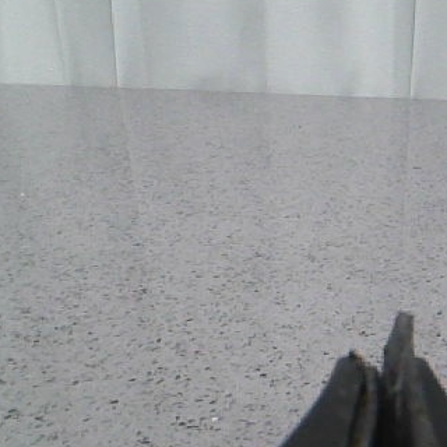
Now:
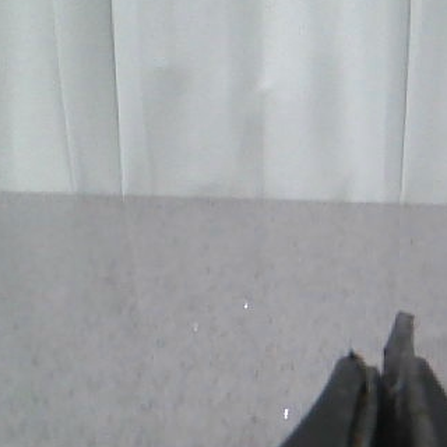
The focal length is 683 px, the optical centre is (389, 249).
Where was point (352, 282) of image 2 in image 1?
[361, 155]
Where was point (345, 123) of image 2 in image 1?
[351, 8]
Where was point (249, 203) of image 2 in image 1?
[250, 96]
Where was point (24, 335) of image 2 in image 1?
[12, 190]
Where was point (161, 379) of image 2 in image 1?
[158, 224]
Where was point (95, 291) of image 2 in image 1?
[89, 158]
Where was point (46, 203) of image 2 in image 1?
[38, 94]
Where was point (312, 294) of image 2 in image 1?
[318, 163]
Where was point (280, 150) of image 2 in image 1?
[282, 38]
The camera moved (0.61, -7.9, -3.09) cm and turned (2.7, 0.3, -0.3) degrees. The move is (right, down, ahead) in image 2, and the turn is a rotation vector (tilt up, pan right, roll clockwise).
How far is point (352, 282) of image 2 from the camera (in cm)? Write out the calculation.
Match in image 1: (361, 155)
Lens distortion: small
Without the rotation = (361, 155) rotated by (-2.7, -0.3, 0.3) degrees = (358, 187)
Disparity in y = 187 - 282 = -95 px
Pixels from centre = 187 - 249 = -62 px
Depth = (focal length * move down - pixels from centre * move ahead) / disparity = (683 * (-7.9) - (-62) * (-3.09)) / (-95) = (-5395.7 - 191.58) / (-95) = -5587.28 / (-95) = 58.8 cm
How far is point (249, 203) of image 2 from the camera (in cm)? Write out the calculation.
Match in image 1: (250, 96)
Lens distortion: small
Without the rotation = (250, 96) rotated by (-2.7, -0.3, 0.3) degrees = (248, 129)
Disparity in y = 129 - 203 = -74 px
Pixels from centre = 129 - 249 = -120 px
Depth = (focal length * move down - pixels from centre * move ahead) / disparity = (683 * (-7.9) - (-120) * (-3.09)) / (-74) = (-5395.7 - 370.8) / (-74) = -5766.5 / (-74) = 77.9 cm
